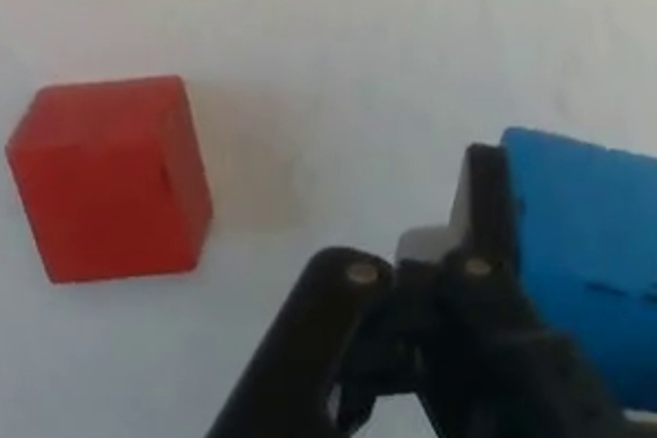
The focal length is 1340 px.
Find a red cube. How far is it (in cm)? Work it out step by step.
Location: (102, 153)
Opposite edges: (100, 83), (118, 277)
Span in the image = √((118 − 100)² + (277 − 83)²) = 195 px
Real span ≈ 6.6 cm
Distance = focal length × real span / span in the image = 1340 × 6.6 / 195 = 45.4 cm
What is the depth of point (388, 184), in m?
0.48
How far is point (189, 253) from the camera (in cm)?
44.5
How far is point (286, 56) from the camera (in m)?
0.46
